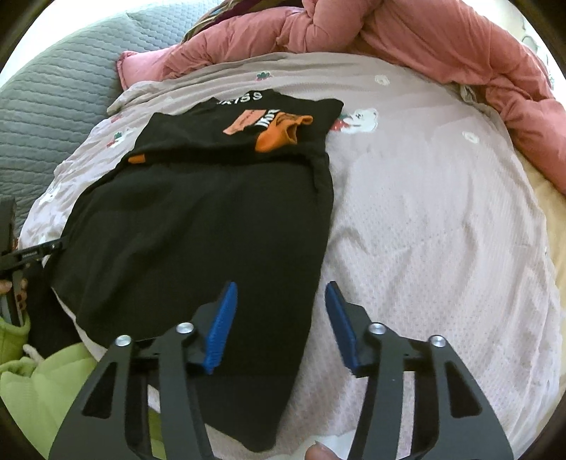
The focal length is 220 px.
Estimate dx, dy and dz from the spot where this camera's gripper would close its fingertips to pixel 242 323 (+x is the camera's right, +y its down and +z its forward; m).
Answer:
(-0.026, 0.021, 0.000)

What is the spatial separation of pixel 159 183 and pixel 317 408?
0.274 m

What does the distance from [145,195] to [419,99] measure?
486 mm

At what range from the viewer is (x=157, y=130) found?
320 mm

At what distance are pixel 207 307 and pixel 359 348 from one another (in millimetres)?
68

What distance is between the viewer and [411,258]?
14.6 centimetres

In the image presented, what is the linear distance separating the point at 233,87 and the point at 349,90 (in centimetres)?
26.5

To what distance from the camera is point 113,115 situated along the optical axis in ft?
1.879

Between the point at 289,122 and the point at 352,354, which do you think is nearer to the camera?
the point at 352,354

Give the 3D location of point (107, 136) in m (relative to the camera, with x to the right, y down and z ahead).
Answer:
(-0.531, -0.293, 0.453)

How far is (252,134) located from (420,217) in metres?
0.219

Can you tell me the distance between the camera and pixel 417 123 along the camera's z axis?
0.257 metres

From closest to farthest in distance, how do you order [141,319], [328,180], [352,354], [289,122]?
[352,354] < [141,319] < [328,180] < [289,122]

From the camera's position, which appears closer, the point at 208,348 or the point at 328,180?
the point at 208,348

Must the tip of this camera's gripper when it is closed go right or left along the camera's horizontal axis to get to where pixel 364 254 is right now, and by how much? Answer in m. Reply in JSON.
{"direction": "right", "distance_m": 0.062}

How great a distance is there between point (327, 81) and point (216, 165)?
0.317 meters

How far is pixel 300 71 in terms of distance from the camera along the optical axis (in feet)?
1.393

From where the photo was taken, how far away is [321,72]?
41.2 centimetres

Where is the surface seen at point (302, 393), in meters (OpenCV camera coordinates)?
(0.013, 0.098, 0.105)

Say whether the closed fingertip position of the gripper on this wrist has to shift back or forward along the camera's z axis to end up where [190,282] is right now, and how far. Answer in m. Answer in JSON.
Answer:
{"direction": "forward", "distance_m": 0.022}

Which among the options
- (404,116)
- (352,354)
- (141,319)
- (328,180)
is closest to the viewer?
(352,354)

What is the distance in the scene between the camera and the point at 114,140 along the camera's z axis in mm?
429

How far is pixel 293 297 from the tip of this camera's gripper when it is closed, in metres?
0.010

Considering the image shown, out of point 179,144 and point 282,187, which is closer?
point 282,187

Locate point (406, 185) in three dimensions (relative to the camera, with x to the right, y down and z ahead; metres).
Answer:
(0.127, -0.047, 0.189)

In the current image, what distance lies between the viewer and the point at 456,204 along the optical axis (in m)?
0.168

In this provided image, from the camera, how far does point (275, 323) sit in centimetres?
12.8
